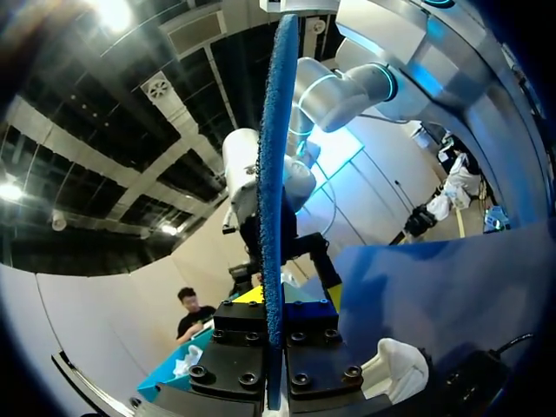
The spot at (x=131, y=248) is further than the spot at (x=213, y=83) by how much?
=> 1.58 m
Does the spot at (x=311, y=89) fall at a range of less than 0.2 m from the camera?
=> No
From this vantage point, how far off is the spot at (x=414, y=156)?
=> 2.00 m
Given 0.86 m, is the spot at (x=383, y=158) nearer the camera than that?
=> No
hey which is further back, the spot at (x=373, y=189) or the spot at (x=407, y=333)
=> The spot at (x=373, y=189)
